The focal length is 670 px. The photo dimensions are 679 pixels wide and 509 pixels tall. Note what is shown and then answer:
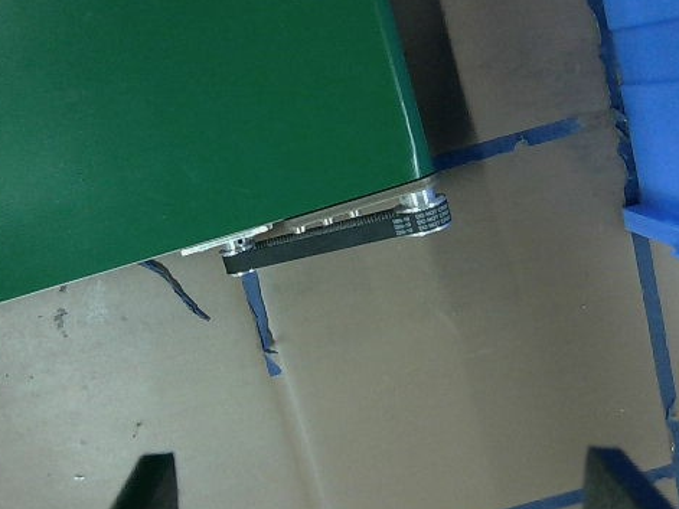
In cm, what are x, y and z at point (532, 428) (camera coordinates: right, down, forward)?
(12.5, 11.3, 43.9)

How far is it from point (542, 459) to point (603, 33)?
0.270 meters

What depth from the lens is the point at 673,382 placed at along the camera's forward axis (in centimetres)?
43.6

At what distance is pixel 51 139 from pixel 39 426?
203mm

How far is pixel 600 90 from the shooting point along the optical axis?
0.391 metres

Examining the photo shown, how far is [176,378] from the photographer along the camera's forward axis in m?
0.421

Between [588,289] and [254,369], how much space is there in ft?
0.706

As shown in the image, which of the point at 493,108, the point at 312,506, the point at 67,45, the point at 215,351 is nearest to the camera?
the point at 67,45

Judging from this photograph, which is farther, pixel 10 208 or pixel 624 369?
pixel 624 369

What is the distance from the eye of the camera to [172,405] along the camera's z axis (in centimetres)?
42.5

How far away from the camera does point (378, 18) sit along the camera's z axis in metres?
0.309

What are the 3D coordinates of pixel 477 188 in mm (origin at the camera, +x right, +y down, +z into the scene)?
(83, -40, 401)

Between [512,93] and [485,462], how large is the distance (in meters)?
0.237

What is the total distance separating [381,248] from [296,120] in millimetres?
118

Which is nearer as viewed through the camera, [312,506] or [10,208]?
[10,208]

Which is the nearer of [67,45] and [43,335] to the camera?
[67,45]

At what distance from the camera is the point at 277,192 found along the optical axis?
12.79 inches

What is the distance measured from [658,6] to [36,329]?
389 mm

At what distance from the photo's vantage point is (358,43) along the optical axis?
312 mm

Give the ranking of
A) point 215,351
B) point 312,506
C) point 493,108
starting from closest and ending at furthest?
point 493,108 < point 215,351 < point 312,506

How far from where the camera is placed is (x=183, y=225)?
32.7 centimetres

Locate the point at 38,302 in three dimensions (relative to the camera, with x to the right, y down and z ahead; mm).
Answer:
(-183, 29, 405)

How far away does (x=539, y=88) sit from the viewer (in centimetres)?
38.9
